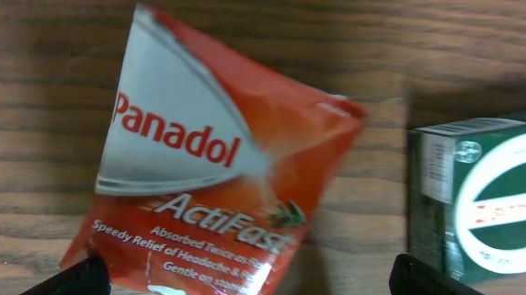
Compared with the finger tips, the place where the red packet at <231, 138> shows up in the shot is higher.
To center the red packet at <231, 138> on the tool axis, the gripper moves 0.2 cm to the left and 4.1 cm up.
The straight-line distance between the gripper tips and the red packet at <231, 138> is 4.3 cm.
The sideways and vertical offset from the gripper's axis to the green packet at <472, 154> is 8.2 cm to the right and 2.9 cm up.
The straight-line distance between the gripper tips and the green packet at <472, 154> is 9.1 cm.
